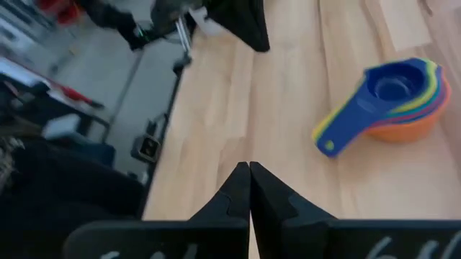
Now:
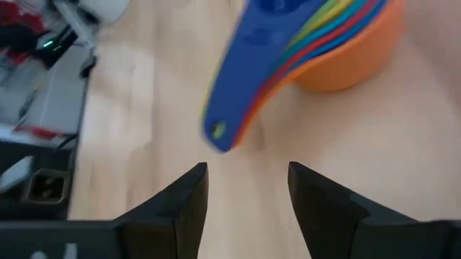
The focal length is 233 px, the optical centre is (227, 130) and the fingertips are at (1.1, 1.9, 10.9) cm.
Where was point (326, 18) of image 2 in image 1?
[405, 109]
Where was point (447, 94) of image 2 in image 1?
[453, 161]
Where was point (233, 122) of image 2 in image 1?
[338, 143]
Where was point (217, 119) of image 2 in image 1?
[329, 139]
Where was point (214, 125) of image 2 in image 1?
[326, 142]
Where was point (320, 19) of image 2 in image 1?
[401, 109]
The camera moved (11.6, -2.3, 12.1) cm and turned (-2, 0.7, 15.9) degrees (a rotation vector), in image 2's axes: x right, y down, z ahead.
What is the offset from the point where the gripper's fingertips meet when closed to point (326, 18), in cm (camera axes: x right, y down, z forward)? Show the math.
Match in image 1: (405, 109)
Lens distortion: too large to triangulate
Depth: about 11.2 cm
Right of the camera = (x - centre x) * depth / focal length = (326 - 227) * 11.2 / 233 = 4.8 cm
Down from the camera = (y - centre y) * depth / focal length = (18 - 130) * 11.2 / 233 = -5.4 cm
From the fingertips = (right, down, depth) - fingertips = (4.8, -5.4, 11.2) - (1.1, 1.9, 10.9) = (3.7, -7.3, 0.3) cm
Between the fingers? no
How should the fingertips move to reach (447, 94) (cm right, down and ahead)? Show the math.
Match in image 1: (453, 161)
Lens distortion: small
Without the rotation = (453, 161) rotated by (2, -0.7, -15.9) degrees = (446, 91)
Disparity in y = 91 - 94 = -3 px, too small to triangulate
Depth: about 12.8 cm
Right of the camera: about 12.3 cm
Down from the camera: about -2.0 cm
From the fingertips = (right, down, depth) - fingertips = (12.3, -2.0, 12.8) - (1.1, 1.9, 10.9) = (11.2, -3.9, 1.9) cm
Between the fingers? no
